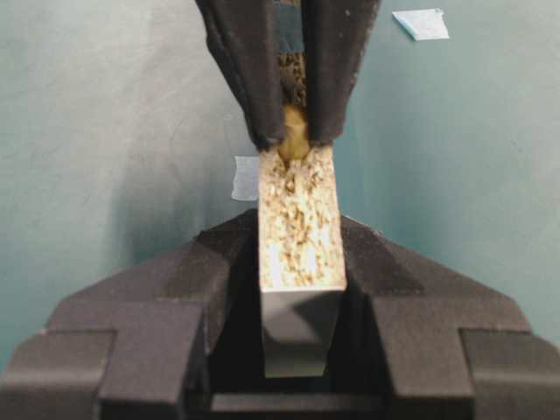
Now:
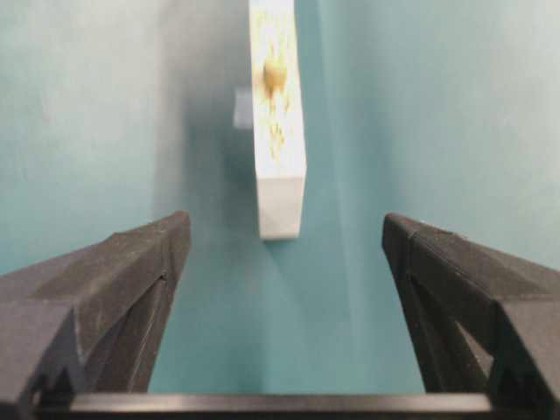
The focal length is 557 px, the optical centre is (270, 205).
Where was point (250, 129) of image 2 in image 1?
[257, 212]
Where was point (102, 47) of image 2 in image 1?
[63, 103]
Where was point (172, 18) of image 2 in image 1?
[158, 68]
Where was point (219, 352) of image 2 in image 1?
out of view
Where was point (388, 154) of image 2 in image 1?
[454, 249]
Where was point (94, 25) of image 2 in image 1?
[56, 76]
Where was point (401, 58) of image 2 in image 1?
[461, 118]
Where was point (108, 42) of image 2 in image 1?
[72, 97]
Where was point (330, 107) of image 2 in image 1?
[368, 182]
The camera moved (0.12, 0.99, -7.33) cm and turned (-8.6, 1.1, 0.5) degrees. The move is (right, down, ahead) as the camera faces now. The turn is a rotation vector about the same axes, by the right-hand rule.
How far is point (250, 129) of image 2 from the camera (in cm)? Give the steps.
In image 1: (257, 212)
Lens distortion: small
Without the rotation = (257, 212) rotated by (8.6, -1.1, -0.5) degrees = (246, 128)
Parallax in x = 246 - 250 = -4 px, too small to triangulate
Depth by eye ≈ 24.7 cm
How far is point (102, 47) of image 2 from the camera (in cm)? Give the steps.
In image 1: (63, 103)
Lens distortion: small
Without the rotation = (63, 103) rotated by (8.6, -1.1, -0.5) degrees = (41, 14)
Parallax in x = 41 - 102 = -61 px
Pixels from centre = 41 - 270 = -229 px
Depth = (focal length × move right - pixels from centre × move ahead) / parallax = (557 × 0.12 - (-229) × (-7.33)) / (-61) = (66.84 - 1678.57) / (-61) = -1611.73 / (-61) = 26.4 cm
